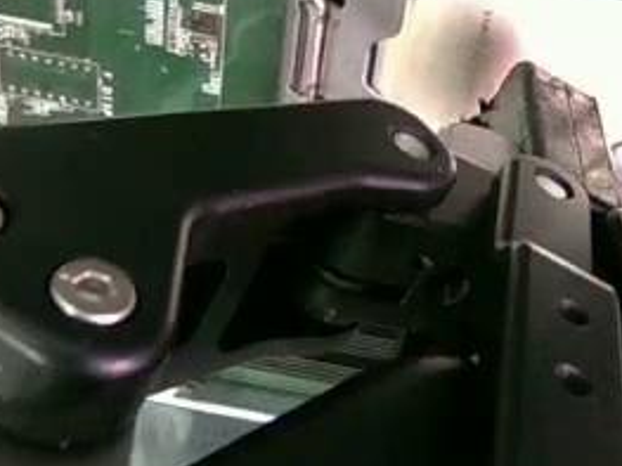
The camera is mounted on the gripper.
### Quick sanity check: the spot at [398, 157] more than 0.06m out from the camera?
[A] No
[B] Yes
B

